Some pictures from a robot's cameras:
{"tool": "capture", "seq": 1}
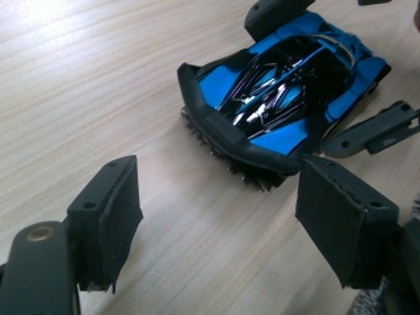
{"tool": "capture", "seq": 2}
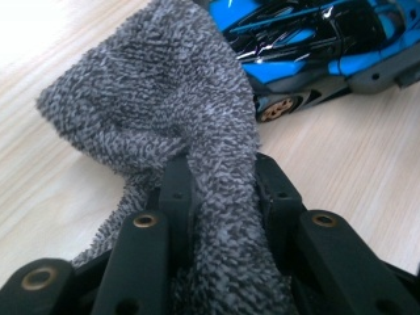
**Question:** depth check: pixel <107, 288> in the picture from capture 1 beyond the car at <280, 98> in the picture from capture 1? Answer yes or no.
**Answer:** No.

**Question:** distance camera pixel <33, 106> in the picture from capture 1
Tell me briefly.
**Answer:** Its depth is about 5.4 inches.

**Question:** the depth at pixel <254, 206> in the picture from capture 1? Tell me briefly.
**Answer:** 5.5 inches from the camera.

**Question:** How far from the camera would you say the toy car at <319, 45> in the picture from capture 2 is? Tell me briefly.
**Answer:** It's 5.4 inches away.

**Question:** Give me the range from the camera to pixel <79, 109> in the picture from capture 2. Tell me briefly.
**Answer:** Roughly 3.6 inches.

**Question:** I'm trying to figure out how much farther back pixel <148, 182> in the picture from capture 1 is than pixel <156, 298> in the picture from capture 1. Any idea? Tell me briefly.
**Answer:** 0.9 inches.

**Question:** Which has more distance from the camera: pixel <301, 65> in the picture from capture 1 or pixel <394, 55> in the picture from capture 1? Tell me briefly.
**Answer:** Looks like pixel <394, 55> in the picture from capture 1.

